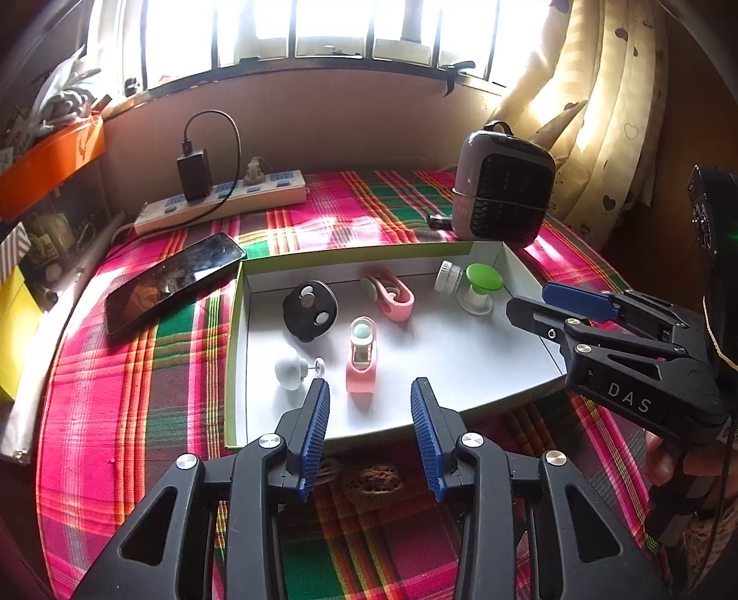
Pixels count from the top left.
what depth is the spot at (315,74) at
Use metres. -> 0.356m
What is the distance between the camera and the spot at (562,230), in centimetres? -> 39.2cm
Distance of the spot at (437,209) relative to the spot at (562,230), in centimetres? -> 23.6cm
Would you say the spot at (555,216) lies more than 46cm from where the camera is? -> yes
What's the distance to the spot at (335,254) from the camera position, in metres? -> 0.221m
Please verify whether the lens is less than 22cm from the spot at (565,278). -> no
